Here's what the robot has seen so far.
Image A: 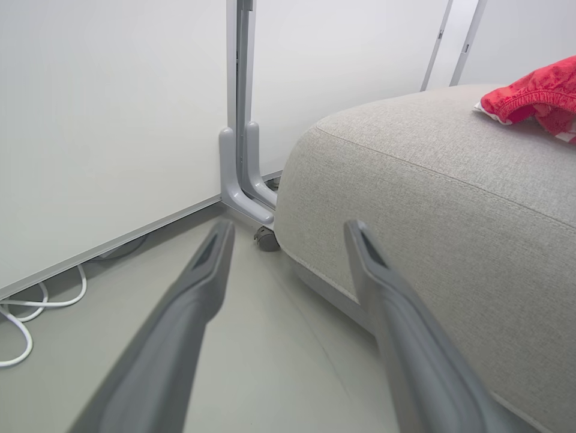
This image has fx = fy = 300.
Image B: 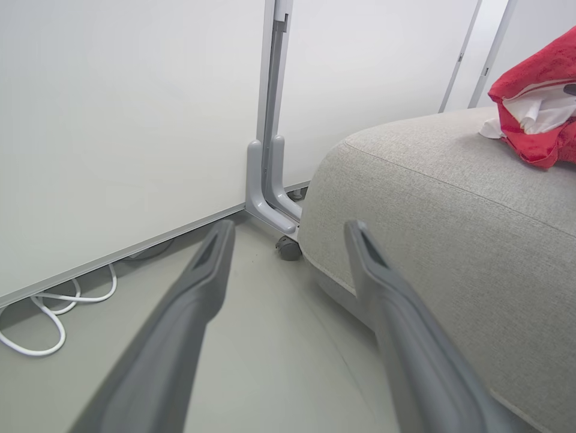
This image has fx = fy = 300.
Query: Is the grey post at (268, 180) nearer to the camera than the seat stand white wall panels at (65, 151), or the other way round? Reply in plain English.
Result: The seat stand white wall panels is closer.
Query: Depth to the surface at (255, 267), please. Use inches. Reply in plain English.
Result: It's about 26.7 inches away.
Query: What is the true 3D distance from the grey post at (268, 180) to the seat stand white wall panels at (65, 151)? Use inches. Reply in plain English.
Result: Somewhere around 17.8 inches.
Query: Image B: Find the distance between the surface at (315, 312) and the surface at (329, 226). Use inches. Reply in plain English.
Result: Close to 8.2 inches.
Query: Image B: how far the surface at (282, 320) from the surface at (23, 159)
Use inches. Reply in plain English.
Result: Straight line: 18.8 inches.
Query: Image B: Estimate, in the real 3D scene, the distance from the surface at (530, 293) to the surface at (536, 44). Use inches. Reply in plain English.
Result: It comes to 48.3 inches.
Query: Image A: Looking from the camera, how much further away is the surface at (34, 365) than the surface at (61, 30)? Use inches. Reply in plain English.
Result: 2.8 inches more distance.
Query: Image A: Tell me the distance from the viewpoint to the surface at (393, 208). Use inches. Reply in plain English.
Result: 13.6 inches or so.
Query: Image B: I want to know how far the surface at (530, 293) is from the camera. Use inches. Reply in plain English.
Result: It's roughly 11.5 inches from the lens.
